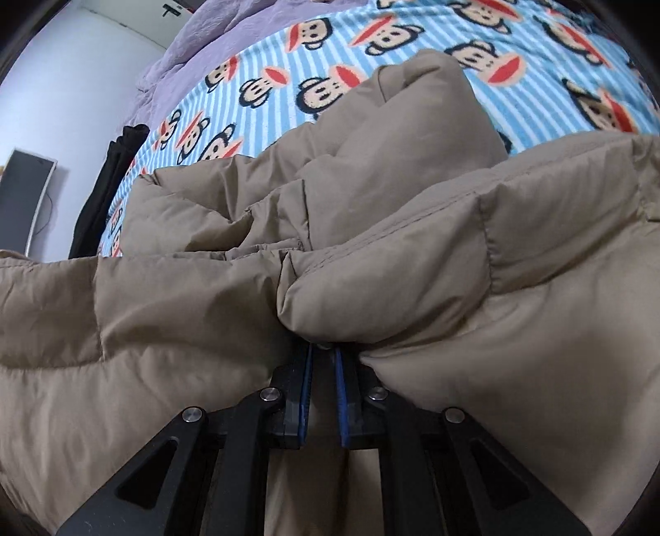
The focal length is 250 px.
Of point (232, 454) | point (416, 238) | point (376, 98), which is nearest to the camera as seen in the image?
point (232, 454)

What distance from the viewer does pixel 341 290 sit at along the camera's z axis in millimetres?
86

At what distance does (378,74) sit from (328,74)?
129mm

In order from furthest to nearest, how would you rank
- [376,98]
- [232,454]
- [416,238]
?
[376,98] > [416,238] > [232,454]

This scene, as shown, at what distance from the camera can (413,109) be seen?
86 millimetres

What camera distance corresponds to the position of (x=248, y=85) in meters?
0.24

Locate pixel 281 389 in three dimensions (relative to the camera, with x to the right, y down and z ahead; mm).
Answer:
(-14, 35, 76)

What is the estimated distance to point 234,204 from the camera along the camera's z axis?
0.16 metres

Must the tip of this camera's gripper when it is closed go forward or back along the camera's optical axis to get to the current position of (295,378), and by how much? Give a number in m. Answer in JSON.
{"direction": "back", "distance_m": 0.045}

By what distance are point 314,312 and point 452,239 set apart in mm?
54

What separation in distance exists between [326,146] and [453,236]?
9.2cm

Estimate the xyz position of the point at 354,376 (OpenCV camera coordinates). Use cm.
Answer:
(1.1, 3.3, 8.5)

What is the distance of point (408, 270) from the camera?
3.06 inches

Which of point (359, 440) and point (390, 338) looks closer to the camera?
point (359, 440)

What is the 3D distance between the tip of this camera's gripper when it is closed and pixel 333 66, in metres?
0.27

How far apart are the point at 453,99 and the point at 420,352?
109mm

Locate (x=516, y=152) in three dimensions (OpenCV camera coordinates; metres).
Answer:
(0.116, -0.078, 0.104)

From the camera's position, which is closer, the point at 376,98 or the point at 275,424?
the point at 275,424

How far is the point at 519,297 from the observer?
2.91 inches

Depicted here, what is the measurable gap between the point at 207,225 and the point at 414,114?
0.13m

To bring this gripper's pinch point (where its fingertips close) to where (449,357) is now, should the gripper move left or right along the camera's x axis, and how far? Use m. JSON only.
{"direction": "right", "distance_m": 0.044}

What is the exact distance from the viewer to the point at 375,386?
7.9 cm

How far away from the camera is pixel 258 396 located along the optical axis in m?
0.07

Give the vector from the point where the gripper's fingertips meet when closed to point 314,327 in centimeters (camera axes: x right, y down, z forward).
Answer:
(-0.4, -2.0, -3.4)

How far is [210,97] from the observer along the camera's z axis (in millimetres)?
276

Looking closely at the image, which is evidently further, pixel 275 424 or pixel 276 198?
pixel 276 198

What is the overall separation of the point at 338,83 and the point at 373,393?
0.24 metres
